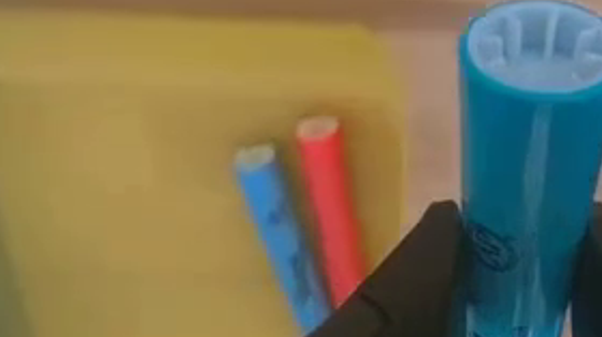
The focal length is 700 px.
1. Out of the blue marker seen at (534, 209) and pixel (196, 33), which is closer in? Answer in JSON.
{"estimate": "blue marker seen at (534, 209)"}
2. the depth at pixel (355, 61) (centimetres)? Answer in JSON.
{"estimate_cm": 25.2}
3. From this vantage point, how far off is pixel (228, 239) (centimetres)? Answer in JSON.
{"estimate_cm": 32.7}
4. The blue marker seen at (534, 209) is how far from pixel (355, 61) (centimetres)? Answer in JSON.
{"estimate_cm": 17.5}
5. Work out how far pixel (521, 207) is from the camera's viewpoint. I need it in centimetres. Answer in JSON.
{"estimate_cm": 8.3}
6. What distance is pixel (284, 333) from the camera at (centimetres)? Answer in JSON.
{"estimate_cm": 35.7}
